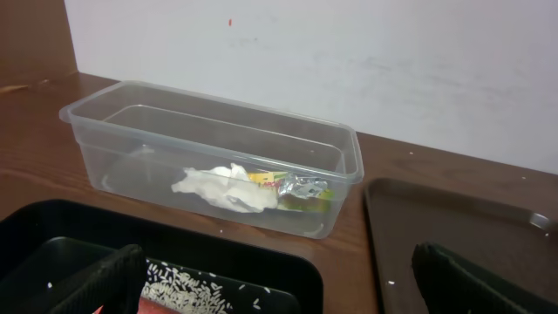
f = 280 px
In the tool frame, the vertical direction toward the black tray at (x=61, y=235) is down.
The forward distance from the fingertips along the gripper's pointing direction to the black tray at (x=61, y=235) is 13.8 centimetres.
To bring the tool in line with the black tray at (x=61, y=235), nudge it left.
